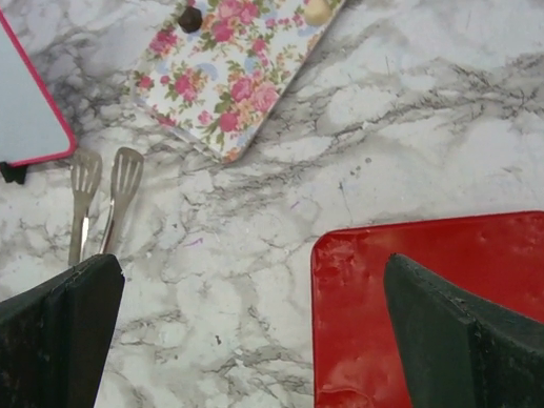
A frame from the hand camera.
How far away from the viewer does point (x=496, y=372) sit (cm)? 7.6
depth of point (x=82, y=117)
(Unit: cm) 62.7
Which is nearer in depth, point (x=316, y=31) or point (x=156, y=95)? point (x=316, y=31)
Estimate depth: point (x=217, y=62). (Unit: cm) 54.4
Estimate the distance from the camera to point (x=327, y=198). (Unit: cm) 44.7
